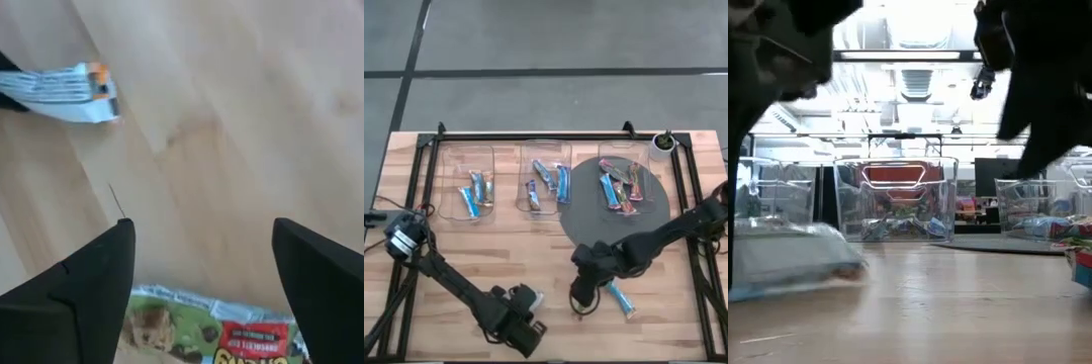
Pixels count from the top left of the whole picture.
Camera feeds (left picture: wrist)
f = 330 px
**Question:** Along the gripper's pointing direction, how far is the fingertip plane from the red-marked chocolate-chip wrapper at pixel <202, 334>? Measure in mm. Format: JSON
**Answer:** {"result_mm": 24}

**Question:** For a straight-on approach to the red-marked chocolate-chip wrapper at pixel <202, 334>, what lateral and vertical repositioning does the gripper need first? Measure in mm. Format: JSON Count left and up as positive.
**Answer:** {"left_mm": 0, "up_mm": -66}

